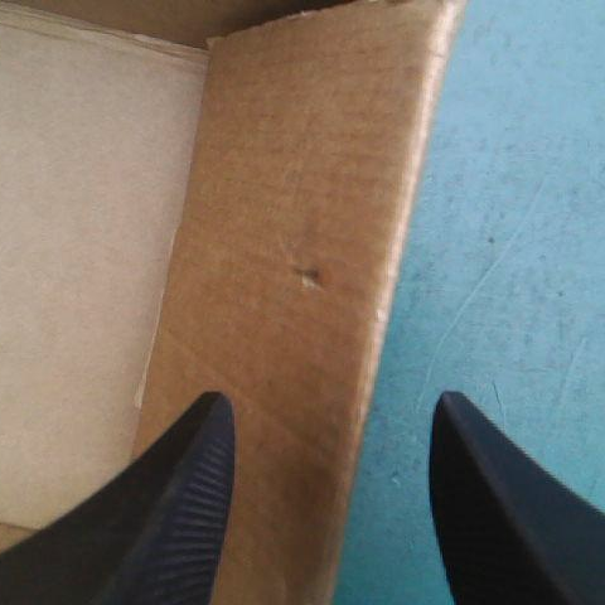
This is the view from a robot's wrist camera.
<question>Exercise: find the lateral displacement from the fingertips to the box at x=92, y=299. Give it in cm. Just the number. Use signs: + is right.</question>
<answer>-8.2</answer>
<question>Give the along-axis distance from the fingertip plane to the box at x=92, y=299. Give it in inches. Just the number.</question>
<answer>3.9</answer>
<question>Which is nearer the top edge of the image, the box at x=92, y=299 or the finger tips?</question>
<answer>the box at x=92, y=299</answer>
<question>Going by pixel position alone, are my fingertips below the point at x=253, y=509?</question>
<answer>no</answer>
